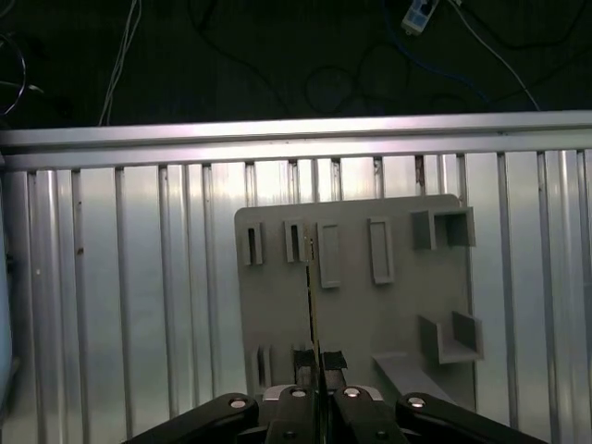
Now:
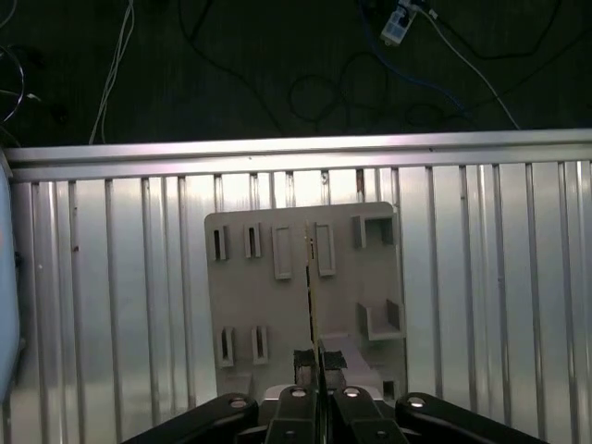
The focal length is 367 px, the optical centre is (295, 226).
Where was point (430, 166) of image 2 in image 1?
[502, 151]
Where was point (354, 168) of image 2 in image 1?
[413, 155]
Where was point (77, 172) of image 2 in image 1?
[81, 159]
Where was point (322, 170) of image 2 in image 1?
[374, 157]
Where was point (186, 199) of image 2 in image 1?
[212, 191]
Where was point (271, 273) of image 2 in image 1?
[316, 280]
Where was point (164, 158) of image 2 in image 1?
[185, 142]
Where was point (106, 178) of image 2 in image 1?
[117, 167]
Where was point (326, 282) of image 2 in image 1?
[382, 292]
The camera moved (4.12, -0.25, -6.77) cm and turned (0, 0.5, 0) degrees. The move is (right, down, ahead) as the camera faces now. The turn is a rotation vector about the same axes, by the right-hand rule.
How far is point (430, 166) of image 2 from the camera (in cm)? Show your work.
In image 1: (502, 151)
Lens distortion: small
Corrected for the turn = (502, 151) rotated by (0, -0.5, 0) degrees = (498, 151)
Shift in x = 498 - 430 = 68 px
Pixels from centre = 498 - 295 = 203 px
Depth = (focal length * move right - pixels from centre * move ahead) / shift = (367 * 4.12 - 203 * (-6.77)) / 68 = (1512.04 - (-1374.31)) / 68 = 2886.35 / 68 = 42.4 cm
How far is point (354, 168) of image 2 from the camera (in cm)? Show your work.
In image 1: (413, 155)
Lens distortion: small
Corrected for the turn = (413, 155) rotated by (0, -0.5, 0) degrees = (409, 155)
Shift in x = 409 - 354 = 55 px
Pixels from centre = 409 - 295 = 114 px
Depth = (focal length * move right - pixels from centre * move ahead) / shift = (367 * 4.12 - 114 * (-6.77)) / 55 = (1512.04 - (-771.78)) / 55 = 2283.82 / 55 = 41.5 cm
